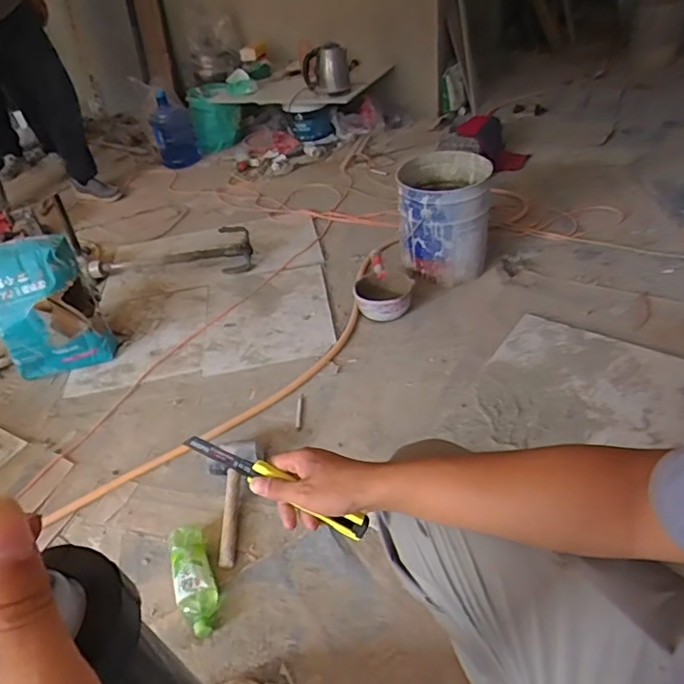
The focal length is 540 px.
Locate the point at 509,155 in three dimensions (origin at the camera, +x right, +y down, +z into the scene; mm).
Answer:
(774, -863, 2481)

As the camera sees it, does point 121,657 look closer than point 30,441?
Yes

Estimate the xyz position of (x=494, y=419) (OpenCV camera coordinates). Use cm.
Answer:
(35.3, 18.0, 124.7)

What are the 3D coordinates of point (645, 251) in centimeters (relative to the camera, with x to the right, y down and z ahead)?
(97.8, -29.1, 172.9)

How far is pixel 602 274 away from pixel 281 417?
3.538 ft

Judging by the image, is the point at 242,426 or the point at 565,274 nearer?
the point at 242,426

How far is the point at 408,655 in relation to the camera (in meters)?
0.904

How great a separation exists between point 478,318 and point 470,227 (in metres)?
0.276

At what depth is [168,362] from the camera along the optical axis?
1.542m

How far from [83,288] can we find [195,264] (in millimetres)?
442

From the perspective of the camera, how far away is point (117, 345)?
163.6 centimetres

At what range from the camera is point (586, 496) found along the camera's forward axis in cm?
48.2

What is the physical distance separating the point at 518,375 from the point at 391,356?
1.092ft

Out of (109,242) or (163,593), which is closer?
(163,593)

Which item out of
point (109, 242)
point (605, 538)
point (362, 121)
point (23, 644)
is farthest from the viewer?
point (362, 121)

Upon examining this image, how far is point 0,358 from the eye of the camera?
1645 mm

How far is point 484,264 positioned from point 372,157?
104.6 cm

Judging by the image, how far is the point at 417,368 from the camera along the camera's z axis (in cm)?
142.9

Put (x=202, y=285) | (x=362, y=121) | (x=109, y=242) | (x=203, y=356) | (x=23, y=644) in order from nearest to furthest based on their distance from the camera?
1. (x=23, y=644)
2. (x=203, y=356)
3. (x=202, y=285)
4. (x=109, y=242)
5. (x=362, y=121)

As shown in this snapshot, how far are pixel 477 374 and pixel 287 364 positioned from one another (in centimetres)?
51.6

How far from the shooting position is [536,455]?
513mm

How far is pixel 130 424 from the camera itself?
1386 millimetres

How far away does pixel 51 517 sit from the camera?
1.173 meters
